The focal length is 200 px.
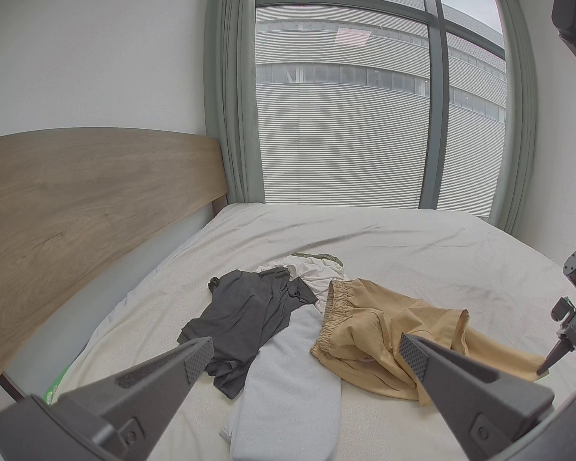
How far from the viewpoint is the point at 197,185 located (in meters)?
1.010

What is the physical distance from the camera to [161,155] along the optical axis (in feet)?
2.360

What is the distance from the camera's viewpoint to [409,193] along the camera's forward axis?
58.51 inches

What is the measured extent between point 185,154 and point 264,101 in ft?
2.557

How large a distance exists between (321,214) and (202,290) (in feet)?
2.700

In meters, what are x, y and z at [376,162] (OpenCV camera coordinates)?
(0.676, -0.534, 1.421)

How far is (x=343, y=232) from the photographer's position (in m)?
0.910

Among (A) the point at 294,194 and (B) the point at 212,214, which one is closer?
(B) the point at 212,214

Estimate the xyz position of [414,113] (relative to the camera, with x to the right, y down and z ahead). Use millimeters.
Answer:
(979, -938, 1265)

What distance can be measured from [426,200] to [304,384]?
5.571 ft

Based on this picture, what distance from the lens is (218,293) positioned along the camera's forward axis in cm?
48.2

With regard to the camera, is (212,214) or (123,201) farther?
(212,214)

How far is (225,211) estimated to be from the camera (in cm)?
125.6

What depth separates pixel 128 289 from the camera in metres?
0.534

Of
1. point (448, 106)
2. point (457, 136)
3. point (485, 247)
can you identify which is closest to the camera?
point (485, 247)

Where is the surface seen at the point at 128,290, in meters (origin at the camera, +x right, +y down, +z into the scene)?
(-0.519, 0.186, 0.533)

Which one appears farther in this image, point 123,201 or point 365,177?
point 365,177

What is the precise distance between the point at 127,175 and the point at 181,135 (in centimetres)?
41.6

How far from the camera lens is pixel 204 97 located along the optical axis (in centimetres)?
118.0

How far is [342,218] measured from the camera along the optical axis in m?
1.106

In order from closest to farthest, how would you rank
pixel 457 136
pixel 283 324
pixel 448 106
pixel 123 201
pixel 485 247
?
pixel 283 324 < pixel 123 201 < pixel 485 247 < pixel 448 106 < pixel 457 136

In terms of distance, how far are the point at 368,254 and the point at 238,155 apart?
3.513ft

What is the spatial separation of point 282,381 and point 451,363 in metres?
0.306
